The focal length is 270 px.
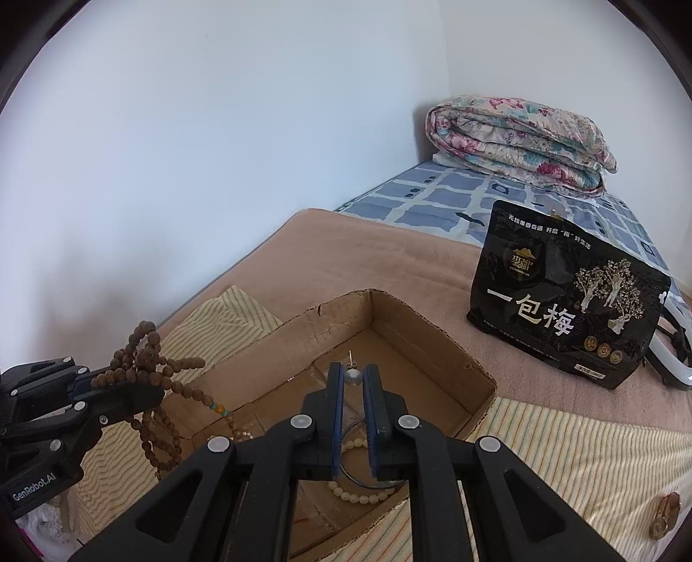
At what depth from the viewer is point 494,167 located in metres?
0.776

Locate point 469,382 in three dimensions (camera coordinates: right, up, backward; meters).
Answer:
(0.103, -0.070, -0.203)

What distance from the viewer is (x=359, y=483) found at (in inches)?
7.07

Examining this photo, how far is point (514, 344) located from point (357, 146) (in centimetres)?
61.8

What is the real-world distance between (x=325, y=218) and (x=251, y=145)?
0.701 ft

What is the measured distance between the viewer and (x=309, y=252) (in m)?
0.454

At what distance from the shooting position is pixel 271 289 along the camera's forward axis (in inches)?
15.34

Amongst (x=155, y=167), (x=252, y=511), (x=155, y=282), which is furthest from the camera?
(x=155, y=282)

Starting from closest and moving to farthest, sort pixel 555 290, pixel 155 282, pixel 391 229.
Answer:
pixel 555 290
pixel 155 282
pixel 391 229

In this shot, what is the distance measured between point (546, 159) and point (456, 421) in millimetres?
958

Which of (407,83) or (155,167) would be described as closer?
(155,167)

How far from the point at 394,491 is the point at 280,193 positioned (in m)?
0.528

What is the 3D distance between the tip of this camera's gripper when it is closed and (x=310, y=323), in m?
0.136

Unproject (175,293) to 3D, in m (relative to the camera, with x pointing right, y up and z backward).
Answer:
(-0.294, 0.011, -0.387)

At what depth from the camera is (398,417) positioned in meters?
0.082

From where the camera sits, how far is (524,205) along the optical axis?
1.901ft

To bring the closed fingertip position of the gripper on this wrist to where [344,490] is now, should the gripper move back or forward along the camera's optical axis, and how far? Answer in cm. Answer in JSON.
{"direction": "forward", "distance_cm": 4.8}

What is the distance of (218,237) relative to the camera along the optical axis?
0.426 m

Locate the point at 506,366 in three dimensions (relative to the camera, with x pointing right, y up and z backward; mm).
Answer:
(175, -74, -251)

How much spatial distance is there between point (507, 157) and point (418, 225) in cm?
58.4

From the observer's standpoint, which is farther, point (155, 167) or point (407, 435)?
point (155, 167)

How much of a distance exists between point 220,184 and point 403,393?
0.422m

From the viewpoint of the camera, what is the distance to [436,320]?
0.317 meters

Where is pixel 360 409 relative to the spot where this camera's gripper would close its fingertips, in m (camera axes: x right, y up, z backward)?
(0.011, -0.064, -0.102)

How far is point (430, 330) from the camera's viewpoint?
227 mm

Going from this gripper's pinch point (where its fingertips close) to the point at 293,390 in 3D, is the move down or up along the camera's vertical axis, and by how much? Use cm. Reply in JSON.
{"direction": "down", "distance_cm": 5.5}
